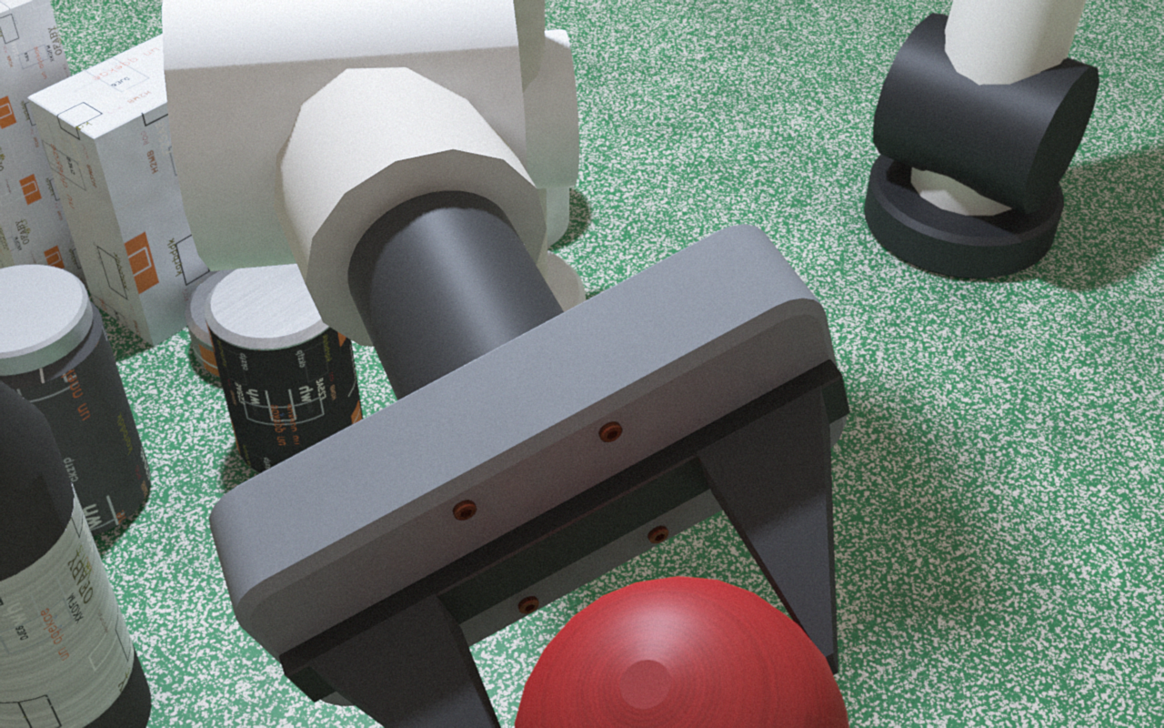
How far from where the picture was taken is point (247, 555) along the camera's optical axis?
27.5cm

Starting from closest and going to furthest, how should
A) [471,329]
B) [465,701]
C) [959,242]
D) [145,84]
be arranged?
[465,701]
[471,329]
[145,84]
[959,242]

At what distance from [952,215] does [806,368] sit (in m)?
0.646

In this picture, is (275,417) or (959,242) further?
(959,242)

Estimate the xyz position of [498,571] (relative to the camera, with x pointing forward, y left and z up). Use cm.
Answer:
(28.5, 1.8, -4.4)

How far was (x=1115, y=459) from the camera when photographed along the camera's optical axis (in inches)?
30.83

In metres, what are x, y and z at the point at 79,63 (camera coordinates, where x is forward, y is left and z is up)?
(1.098, 0.412, 0.246)

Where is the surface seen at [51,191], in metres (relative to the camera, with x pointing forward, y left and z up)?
(0.834, 0.330, 0.107)

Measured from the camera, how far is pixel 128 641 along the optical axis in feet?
2.056

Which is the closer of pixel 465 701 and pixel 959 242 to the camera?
pixel 465 701

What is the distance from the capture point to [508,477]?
0.275 meters

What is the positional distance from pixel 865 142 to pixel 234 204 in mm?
737

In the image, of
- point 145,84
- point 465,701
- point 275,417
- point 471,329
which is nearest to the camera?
point 465,701

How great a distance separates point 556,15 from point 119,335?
496mm

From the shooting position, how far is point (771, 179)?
98.4cm

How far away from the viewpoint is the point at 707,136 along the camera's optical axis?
1.026 meters

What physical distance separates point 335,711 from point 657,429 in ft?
1.404

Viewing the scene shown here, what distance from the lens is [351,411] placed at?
0.758m

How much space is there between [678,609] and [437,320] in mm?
101

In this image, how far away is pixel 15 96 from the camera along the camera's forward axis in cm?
78.4

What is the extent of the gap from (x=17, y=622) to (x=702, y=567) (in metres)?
0.344

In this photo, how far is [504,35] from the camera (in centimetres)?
36.2

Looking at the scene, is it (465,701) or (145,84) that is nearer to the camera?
(465,701)
